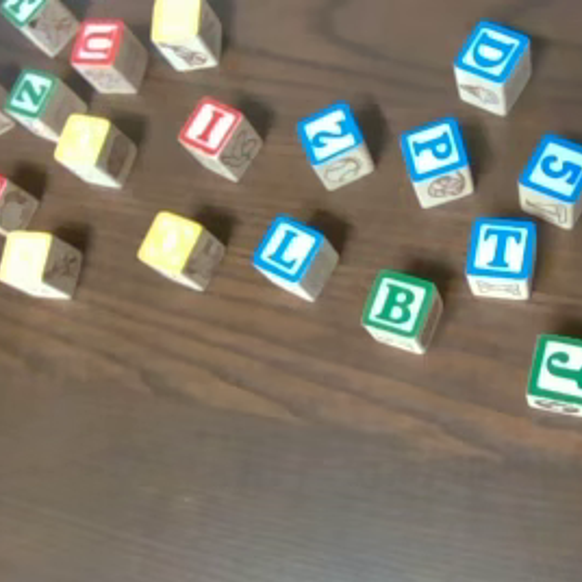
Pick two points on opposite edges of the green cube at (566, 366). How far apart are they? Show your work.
Physical span: about 3.3 cm
Opposite edges: (558, 410), (571, 340)
Span in the image = sqrt((571 - 558)^2 + (410 - 340)^2) = 71 px
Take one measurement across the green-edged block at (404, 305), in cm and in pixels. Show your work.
Physical span: about 3.4 cm
Opposite edges: (392, 343), (414, 277)
Span in the image = sqrt((414 - 392)^2 + (343 - 277)^2) = 70 px
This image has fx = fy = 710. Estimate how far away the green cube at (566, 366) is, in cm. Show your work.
Depth = focal length * physical span / span in the image = 710 * 3.3 / 71 = 33.0 cm
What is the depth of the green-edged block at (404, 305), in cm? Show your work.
Depth = focal length * physical span / span in the image = 710 * 3.4 / 70 = 34.5 cm
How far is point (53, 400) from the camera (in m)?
0.414
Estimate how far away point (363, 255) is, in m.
0.387
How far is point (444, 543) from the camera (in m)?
0.345
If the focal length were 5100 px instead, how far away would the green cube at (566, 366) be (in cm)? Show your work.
Depth = focal length * physical span / span in the image = 5100 * 3.3 / 71 = 237.0 cm
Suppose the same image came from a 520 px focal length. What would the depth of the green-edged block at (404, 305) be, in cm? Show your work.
Depth = focal length * physical span / span in the image = 520 * 3.4 / 70 = 25.3 cm
